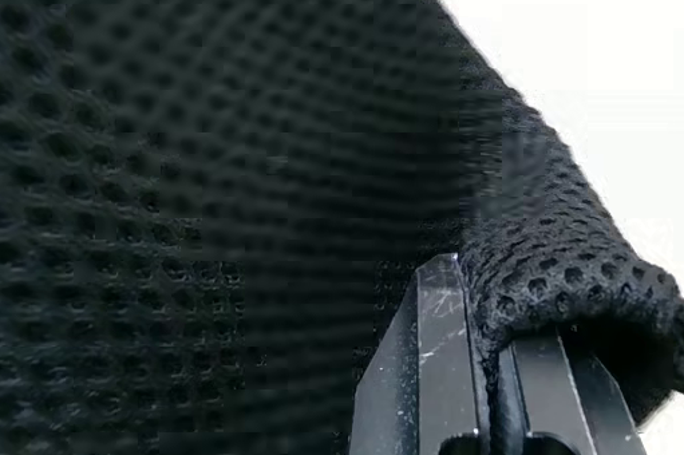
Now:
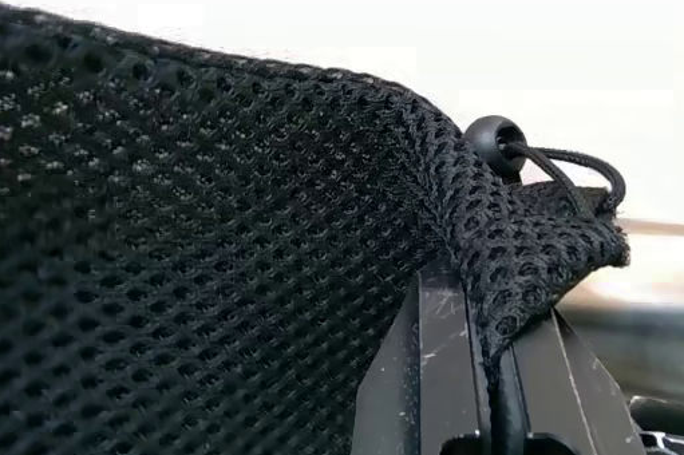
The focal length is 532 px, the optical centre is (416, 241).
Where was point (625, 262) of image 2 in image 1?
moved
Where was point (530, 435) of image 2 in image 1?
on the gripper
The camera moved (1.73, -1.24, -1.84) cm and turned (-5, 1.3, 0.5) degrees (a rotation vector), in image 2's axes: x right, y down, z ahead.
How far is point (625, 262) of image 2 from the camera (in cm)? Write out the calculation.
Match in image 1: it moved, so can't triangulate
Depth by eye ~ 7.7 cm
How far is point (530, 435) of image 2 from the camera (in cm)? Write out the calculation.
Match in image 1: it moves with the camera, so can't triangulate
Depth by eye ~ 5.7 cm
